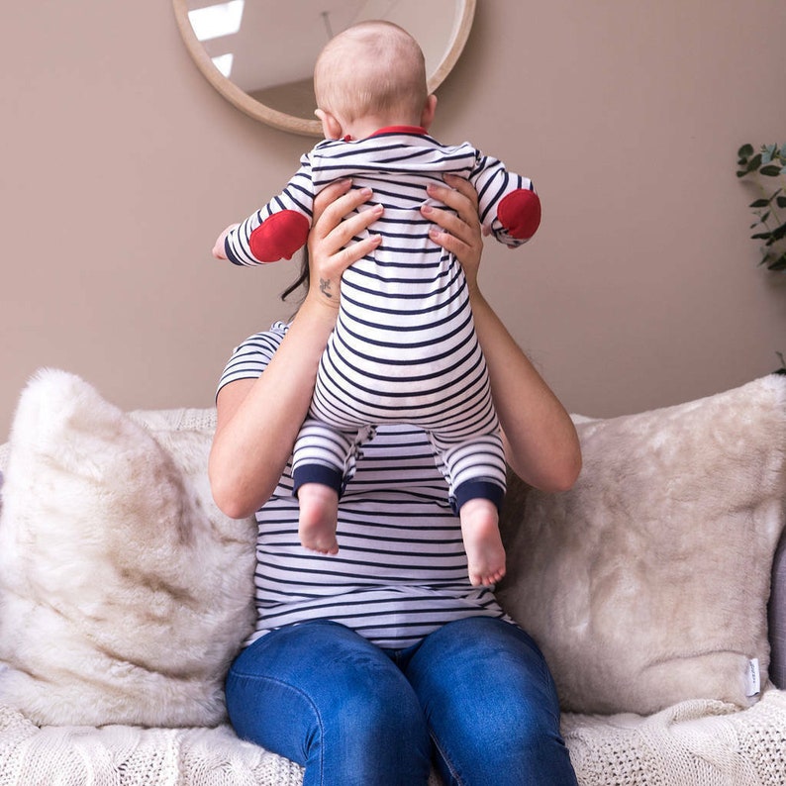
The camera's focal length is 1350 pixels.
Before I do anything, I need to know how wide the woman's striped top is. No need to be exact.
It measures about 0.4 m.
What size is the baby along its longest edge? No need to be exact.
About 0.6 m, I think.
